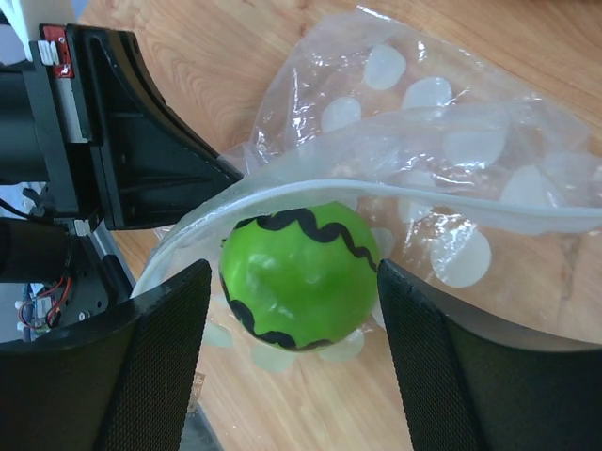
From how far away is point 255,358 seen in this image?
0.822 ft

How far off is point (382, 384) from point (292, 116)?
0.187 m

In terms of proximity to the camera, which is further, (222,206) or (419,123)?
(419,123)

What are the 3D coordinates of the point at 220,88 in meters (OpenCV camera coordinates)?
(-0.065, -0.115, 0.309)

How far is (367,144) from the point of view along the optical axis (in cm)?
21.9

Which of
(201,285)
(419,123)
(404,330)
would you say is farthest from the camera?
(419,123)

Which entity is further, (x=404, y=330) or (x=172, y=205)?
(x=172, y=205)

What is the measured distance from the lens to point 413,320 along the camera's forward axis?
0.109m

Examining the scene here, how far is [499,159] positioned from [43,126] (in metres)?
0.219

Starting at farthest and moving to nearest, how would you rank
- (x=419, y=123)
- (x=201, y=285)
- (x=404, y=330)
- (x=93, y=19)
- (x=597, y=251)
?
(x=93, y=19)
(x=419, y=123)
(x=597, y=251)
(x=201, y=285)
(x=404, y=330)

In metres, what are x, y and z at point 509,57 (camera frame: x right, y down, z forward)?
(0.115, -0.090, 0.194)

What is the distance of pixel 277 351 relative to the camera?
0.243m

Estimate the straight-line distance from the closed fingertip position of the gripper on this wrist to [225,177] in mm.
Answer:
88

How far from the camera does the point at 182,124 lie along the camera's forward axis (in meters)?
0.213

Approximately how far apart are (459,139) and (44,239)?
1.207ft

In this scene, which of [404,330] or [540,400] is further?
[404,330]

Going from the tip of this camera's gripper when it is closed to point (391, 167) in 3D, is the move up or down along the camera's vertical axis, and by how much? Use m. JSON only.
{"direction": "up", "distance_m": 0.053}

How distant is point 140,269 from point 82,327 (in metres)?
0.261

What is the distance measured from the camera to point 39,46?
0.483ft

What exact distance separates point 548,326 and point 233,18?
0.320 m

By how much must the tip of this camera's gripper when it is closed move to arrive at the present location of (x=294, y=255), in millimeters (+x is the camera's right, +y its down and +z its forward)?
(0, -7, 6)

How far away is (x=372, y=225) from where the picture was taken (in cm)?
21.9

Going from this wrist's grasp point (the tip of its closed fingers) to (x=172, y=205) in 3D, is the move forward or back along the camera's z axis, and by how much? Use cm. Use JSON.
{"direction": "forward", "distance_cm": 6.3}

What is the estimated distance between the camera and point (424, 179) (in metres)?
0.202

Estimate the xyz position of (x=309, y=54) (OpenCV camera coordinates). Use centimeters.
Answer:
(1.0, -12.4, 26.5)

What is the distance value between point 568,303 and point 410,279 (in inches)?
3.89

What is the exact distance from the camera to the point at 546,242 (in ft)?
0.569
